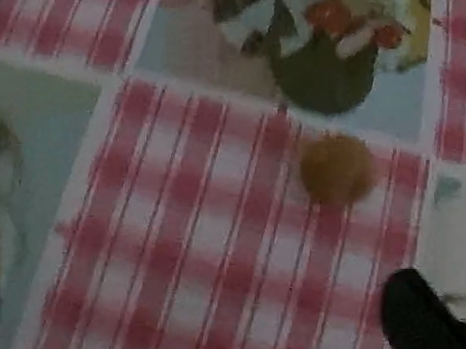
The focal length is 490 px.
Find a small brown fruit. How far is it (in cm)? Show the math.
Position in the image: (338, 170)
Edge pixels: (338, 135), (338, 204)
Span in the image = 204 − 135 = 69 px
True span ≈ 2.3 cm
Depth = focal length × true span / span in the image = 490 × 2.3 / 69 = 16.3 cm
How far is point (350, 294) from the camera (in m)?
0.16
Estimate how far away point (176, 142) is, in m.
0.18
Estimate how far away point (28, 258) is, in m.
0.16
